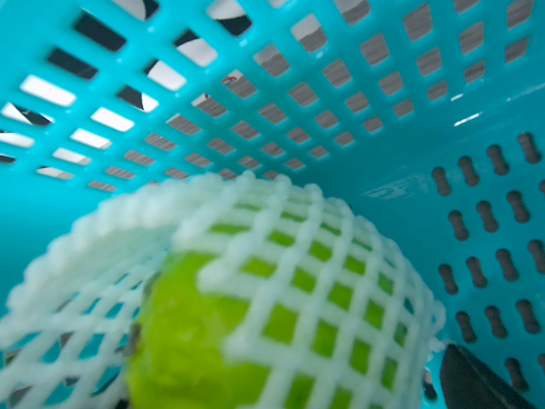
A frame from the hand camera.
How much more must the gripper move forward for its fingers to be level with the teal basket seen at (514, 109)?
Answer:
About 3.3 centimeters
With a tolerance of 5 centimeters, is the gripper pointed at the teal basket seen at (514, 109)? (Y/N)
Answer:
N
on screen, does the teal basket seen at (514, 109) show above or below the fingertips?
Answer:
Above
